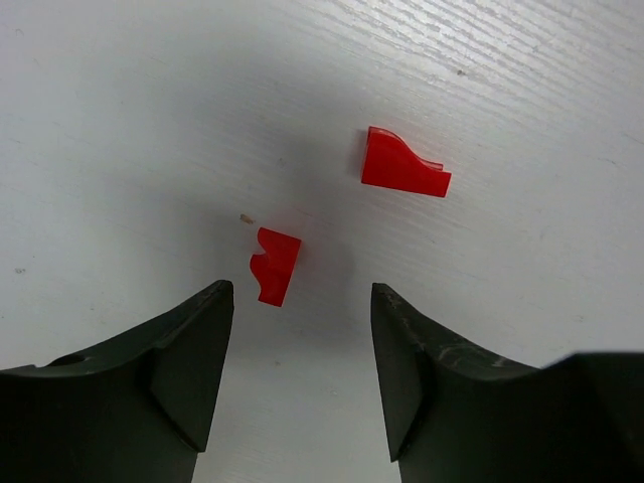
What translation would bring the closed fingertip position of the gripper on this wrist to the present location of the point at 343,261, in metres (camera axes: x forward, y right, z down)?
(0.028, 0.018, -0.010)

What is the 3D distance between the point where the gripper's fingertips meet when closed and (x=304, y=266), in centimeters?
3.2

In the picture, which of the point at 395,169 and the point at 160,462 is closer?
the point at 160,462

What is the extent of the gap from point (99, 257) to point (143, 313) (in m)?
0.04

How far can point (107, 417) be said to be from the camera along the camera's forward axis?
2.40 inches

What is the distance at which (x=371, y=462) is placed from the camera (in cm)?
23.0

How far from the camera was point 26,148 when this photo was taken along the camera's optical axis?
0.552 ft

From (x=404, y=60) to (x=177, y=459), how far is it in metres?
0.14

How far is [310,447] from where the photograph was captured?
22.9 cm

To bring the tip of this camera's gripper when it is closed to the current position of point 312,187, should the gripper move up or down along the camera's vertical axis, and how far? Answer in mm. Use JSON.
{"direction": "up", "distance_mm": 41}

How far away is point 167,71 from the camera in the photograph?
5.93 inches

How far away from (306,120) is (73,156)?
0.333 feet

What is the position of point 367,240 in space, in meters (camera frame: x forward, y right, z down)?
(0.172, 0.023, -0.002)

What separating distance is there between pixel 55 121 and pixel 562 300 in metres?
0.23

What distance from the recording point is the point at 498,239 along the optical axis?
0.17 meters

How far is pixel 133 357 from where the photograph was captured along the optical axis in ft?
0.25

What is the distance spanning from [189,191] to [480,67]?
0.407ft

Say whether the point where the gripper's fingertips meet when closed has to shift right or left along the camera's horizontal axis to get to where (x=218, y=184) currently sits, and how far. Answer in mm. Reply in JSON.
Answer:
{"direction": "left", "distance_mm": 35}

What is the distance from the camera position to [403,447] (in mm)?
90

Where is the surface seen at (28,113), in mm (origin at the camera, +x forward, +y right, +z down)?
(162, -118, -55)

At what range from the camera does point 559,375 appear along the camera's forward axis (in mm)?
37

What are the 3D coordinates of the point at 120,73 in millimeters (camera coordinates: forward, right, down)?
(152, -76, -67)

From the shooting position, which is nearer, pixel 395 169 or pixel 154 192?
pixel 395 169

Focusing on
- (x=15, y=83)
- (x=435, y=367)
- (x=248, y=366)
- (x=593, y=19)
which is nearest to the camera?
(x=435, y=367)

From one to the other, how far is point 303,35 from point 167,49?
0.05m

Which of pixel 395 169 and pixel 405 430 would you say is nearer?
pixel 405 430

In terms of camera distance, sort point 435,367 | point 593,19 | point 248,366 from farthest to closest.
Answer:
point 248,366
point 593,19
point 435,367
